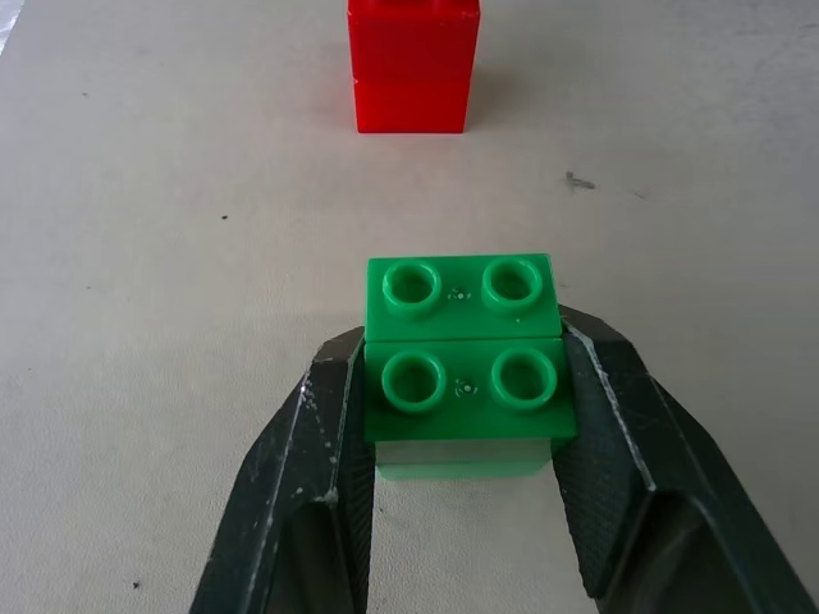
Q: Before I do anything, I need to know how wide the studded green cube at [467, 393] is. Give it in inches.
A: It measures about 1.3 in.
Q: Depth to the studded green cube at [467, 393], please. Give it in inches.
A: Maybe 3.2 in.
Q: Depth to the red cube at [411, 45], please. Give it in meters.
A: I'd say 0.122 m.
